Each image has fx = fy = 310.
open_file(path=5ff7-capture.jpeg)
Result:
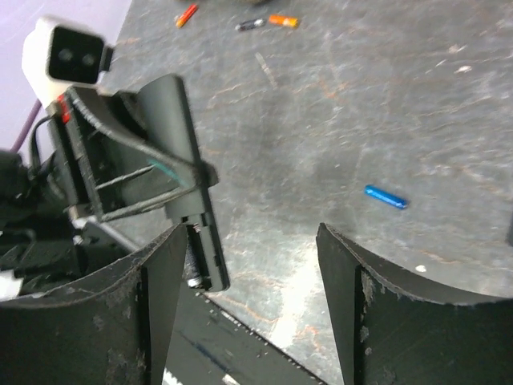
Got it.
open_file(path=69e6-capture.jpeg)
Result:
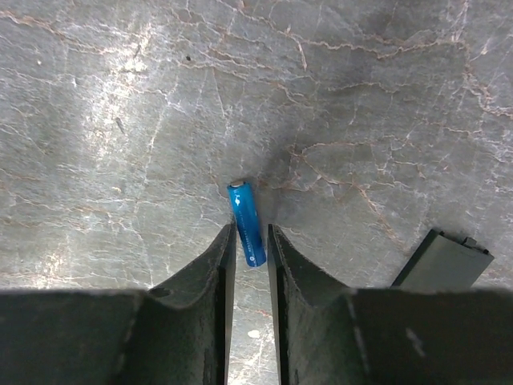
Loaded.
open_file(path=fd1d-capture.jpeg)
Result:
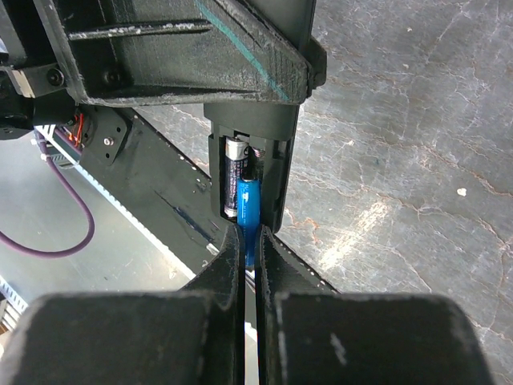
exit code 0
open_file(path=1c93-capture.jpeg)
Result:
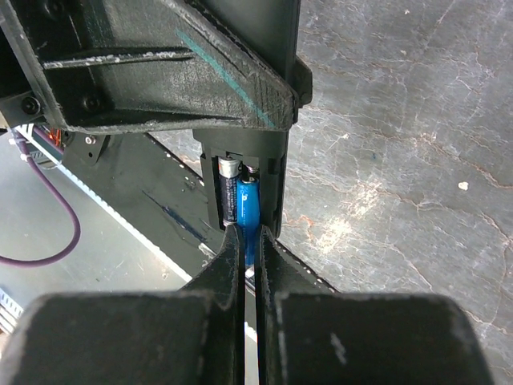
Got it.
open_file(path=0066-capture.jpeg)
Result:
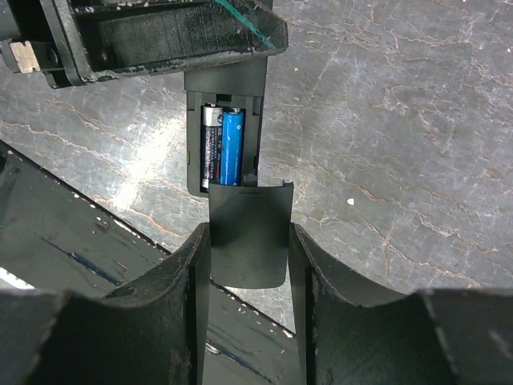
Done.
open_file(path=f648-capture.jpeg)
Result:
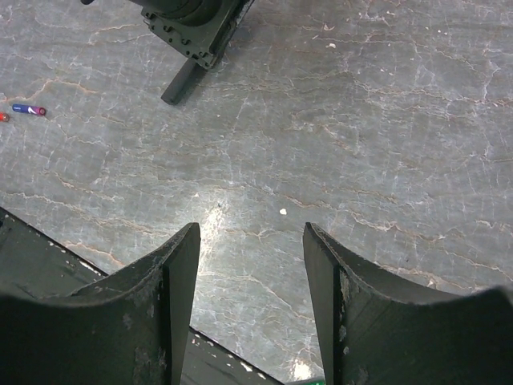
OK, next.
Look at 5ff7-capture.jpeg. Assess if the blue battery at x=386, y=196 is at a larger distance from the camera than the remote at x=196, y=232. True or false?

True.

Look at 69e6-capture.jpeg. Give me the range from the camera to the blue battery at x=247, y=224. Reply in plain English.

About 15 centimetres from the camera.

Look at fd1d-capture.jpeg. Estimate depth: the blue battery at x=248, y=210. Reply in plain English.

It's roughly 14 centimetres from the lens.

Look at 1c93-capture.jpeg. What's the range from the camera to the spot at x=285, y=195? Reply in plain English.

Roughly 30 centimetres from the viewpoint.

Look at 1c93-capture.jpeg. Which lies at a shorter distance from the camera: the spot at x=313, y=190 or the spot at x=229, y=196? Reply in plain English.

The spot at x=229, y=196 is closer to the camera.

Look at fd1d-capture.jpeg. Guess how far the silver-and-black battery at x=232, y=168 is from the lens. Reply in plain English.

14 centimetres, roughly.

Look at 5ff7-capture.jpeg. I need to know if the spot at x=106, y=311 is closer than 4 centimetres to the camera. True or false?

False.

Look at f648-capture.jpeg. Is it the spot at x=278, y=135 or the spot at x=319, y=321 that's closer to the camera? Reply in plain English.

It's the spot at x=319, y=321.

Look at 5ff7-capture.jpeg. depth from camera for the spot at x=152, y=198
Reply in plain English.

It's roughly 21 centimetres from the lens.

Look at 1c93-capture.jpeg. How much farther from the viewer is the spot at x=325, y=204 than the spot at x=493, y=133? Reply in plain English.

The spot at x=325, y=204 is 7 centimetres farther back.

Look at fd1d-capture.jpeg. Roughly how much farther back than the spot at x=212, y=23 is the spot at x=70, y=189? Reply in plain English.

32 centimetres farther.

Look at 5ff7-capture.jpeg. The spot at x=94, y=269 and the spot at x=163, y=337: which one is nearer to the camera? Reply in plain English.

The spot at x=163, y=337 is in front.

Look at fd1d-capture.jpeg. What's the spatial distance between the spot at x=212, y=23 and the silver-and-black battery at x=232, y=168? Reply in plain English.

Close to 6 centimetres.

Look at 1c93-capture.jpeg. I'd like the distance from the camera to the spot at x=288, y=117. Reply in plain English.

Its depth is about 10 centimetres.

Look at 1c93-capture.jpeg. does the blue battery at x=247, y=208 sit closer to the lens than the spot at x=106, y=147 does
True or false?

True.

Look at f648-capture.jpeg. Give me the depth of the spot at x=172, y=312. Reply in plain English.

Close to 10 centimetres.

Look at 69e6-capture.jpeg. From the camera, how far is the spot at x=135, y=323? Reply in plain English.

Roughly 3 centimetres from the viewpoint.

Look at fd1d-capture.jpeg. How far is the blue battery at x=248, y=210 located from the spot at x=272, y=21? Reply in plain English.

Around 7 centimetres, point to point.

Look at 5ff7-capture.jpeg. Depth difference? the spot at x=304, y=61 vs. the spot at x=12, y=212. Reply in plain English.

Around 13 centimetres, I think.

